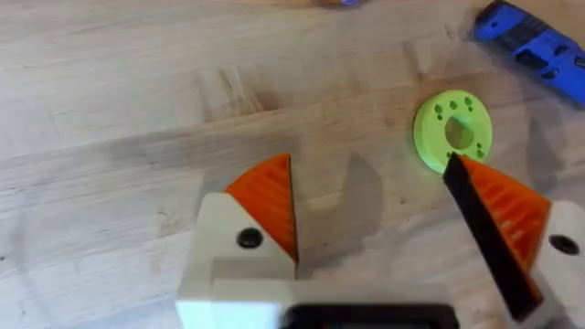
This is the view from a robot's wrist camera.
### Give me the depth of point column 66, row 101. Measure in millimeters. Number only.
155

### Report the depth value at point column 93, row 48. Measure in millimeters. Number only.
159

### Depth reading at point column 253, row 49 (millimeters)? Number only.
182

